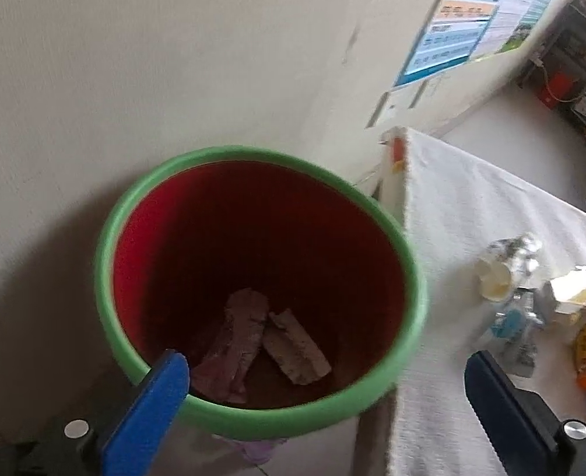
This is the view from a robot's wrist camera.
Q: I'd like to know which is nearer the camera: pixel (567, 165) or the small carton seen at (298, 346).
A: The small carton seen at (298, 346).
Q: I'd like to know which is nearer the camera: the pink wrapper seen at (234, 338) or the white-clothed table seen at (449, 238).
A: The white-clothed table.
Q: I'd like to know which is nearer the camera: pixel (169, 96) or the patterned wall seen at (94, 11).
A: The patterned wall seen at (94, 11).
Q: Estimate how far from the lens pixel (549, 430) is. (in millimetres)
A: 60 millimetres.
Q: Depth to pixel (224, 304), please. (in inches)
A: 17.9 inches.
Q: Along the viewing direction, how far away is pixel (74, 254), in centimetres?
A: 29.2 centimetres.
